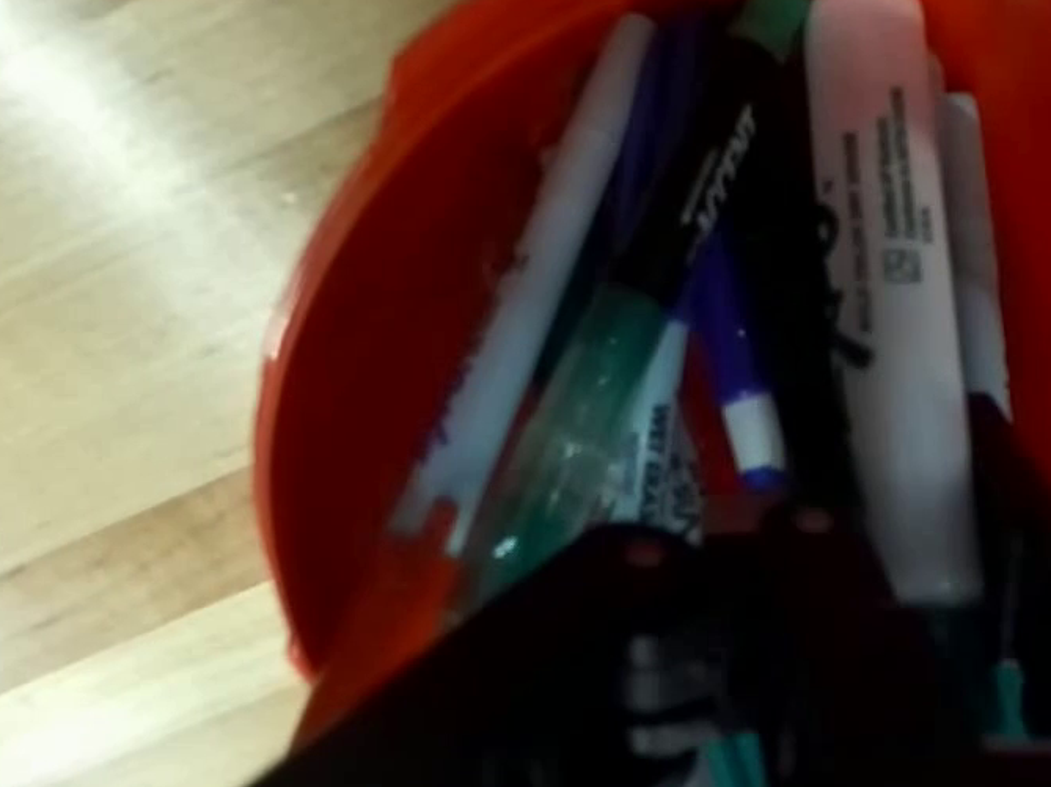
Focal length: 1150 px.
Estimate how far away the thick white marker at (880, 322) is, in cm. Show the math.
Real size ≈ 1.6 cm
Edges: (836, 327), (956, 316)
Size in pixels = √((956 − 836)² + (327 − 316)²) = 121 px
Depth = focal length × real size / size in pixels = 1150 × 1.6 / 121 = 15.2 cm
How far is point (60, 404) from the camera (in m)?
0.210
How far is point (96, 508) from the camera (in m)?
0.222
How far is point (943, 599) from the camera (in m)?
0.139
